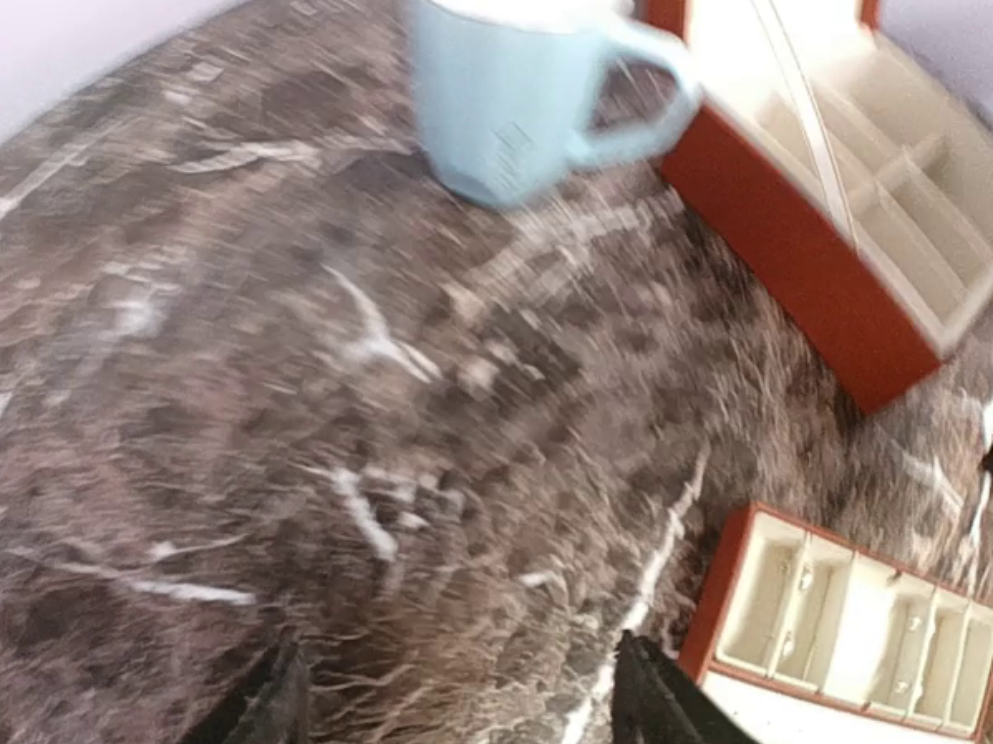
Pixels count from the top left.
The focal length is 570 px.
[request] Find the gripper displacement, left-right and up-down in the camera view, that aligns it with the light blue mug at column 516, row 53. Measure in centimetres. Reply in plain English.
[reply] Adjust 2.0 cm right and 11.5 cm up.
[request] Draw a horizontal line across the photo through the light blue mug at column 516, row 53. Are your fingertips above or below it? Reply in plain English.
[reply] The fingertips appear below the light blue mug at column 516, row 53 in the photo.
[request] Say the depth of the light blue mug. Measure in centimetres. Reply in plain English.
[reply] Somewhere near 17.1 cm.
